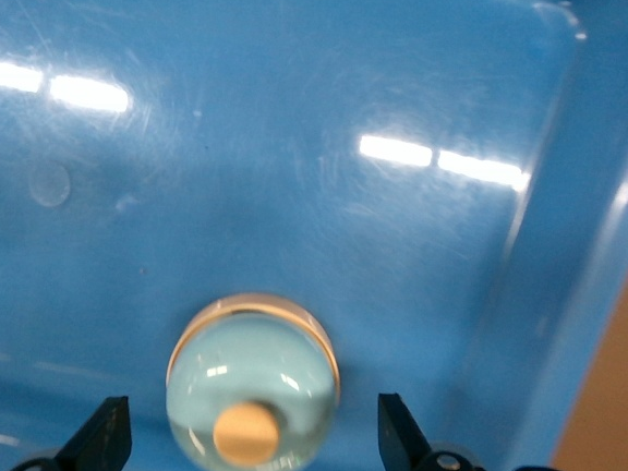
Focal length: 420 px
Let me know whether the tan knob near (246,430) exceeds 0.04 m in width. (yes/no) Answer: No
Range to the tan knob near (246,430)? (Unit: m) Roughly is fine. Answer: 0.12 m or so.
